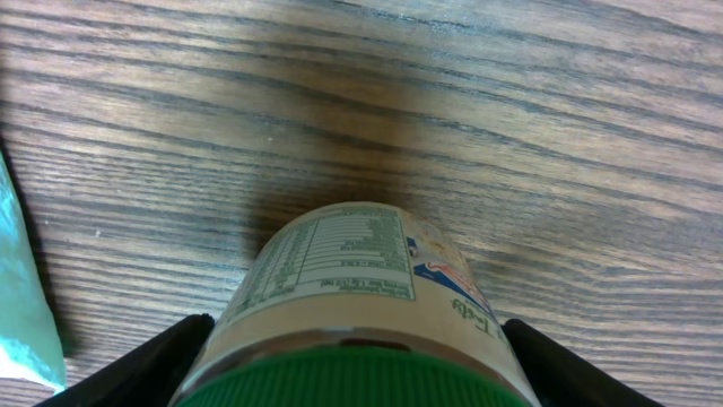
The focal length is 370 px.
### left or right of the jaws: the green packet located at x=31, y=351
left

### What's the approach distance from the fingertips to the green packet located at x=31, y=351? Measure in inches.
roughly 0.3 inches

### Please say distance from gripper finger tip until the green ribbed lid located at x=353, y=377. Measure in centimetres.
roughly 4.7 centimetres

